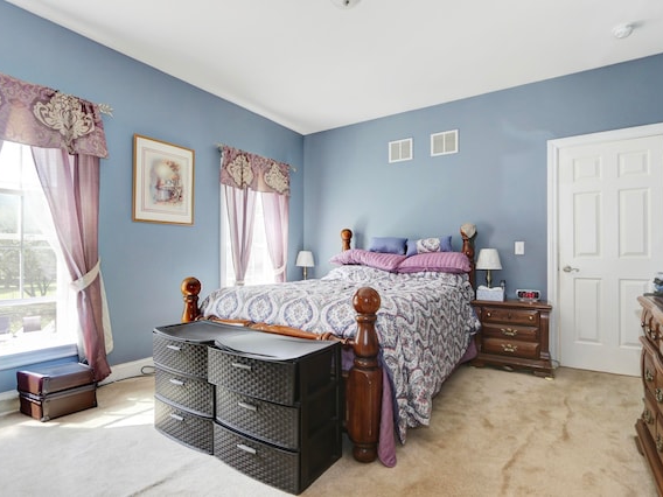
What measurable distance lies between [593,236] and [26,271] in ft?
15.5

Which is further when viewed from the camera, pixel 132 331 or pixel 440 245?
pixel 440 245

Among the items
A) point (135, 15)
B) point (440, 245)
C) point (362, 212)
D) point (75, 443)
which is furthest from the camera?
point (362, 212)

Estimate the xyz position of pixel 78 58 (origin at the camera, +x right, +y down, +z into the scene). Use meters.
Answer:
(-1.95, -1.46, 2.74)

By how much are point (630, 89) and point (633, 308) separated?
6.32 feet

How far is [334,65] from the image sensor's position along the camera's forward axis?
328 centimetres

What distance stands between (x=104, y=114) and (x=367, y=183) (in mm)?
2913

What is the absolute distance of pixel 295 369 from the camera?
63.2 inches

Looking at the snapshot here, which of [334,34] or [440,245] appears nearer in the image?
[334,34]

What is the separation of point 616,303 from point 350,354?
9.05 ft

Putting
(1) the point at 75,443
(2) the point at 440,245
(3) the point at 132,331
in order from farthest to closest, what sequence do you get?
(2) the point at 440,245 > (3) the point at 132,331 > (1) the point at 75,443

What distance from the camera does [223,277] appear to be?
13.0 feet

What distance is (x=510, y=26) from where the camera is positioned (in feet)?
8.98

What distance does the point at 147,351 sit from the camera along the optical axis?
10.6ft

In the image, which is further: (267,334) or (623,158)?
(623,158)

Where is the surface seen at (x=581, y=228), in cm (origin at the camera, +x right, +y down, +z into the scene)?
(234, -19, 346)

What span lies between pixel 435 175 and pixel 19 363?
4.12 meters

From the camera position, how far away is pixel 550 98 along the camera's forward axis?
359 cm

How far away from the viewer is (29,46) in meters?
2.48

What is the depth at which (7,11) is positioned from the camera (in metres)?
2.38

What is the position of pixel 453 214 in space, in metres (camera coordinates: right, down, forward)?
(1.36, -0.38, 4.09)

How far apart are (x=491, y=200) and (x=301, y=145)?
268cm

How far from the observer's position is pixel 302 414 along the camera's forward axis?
1.61 metres
